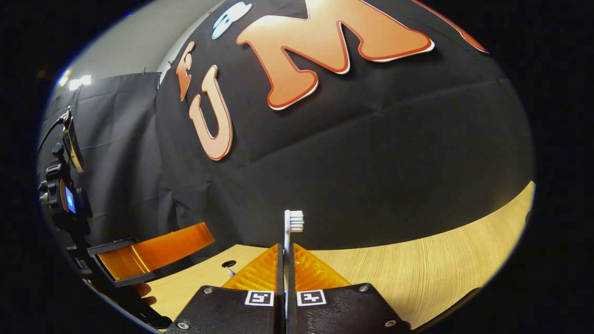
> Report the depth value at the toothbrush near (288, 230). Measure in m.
0.135 metres
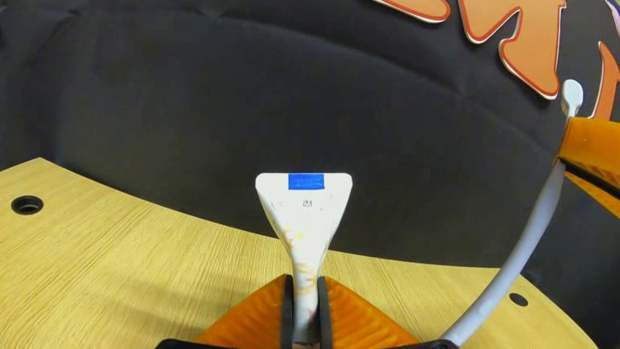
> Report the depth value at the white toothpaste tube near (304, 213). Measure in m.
0.133 metres
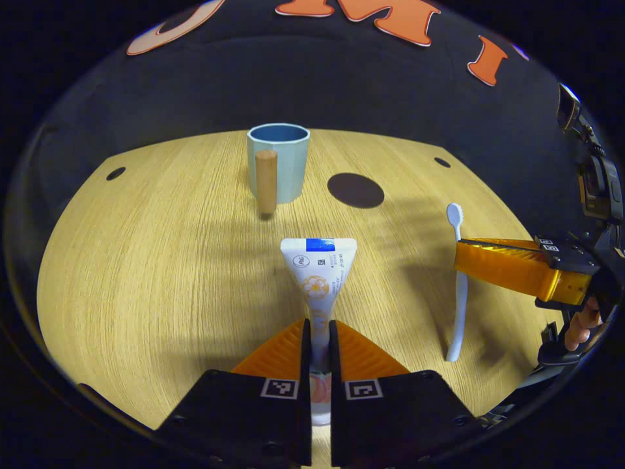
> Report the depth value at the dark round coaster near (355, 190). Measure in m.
0.311 metres
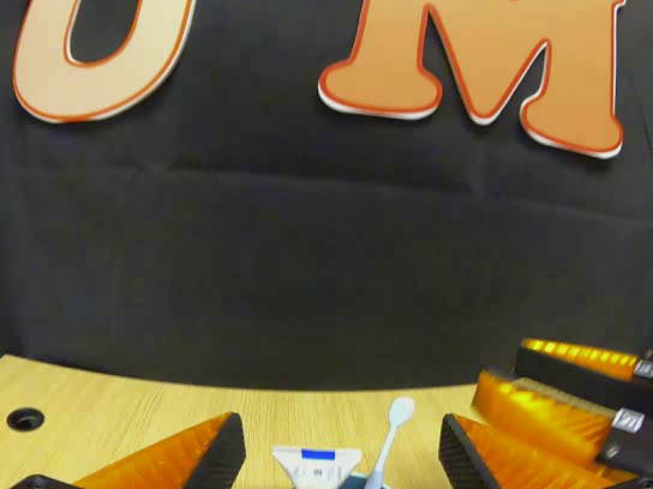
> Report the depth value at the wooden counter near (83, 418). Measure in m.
0.397 metres
